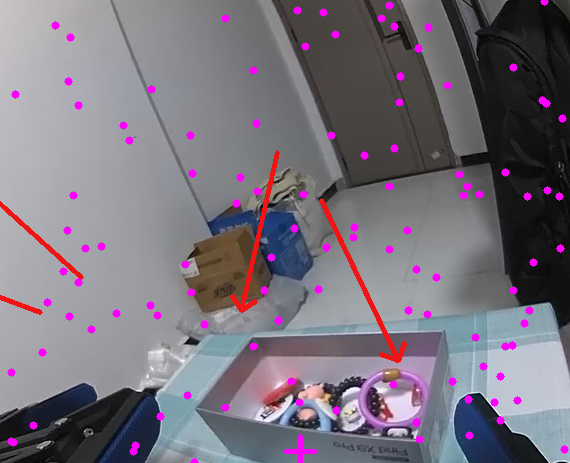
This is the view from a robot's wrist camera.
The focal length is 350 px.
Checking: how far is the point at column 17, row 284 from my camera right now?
~808 mm.
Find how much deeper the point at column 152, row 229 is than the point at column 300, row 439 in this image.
~1069 mm.
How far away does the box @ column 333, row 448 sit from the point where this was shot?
~188 mm.
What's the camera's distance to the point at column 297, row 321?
~1258 mm.
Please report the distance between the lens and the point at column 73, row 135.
~1038 mm.
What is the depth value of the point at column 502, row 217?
~463 mm.
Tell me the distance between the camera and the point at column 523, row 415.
~186 mm.
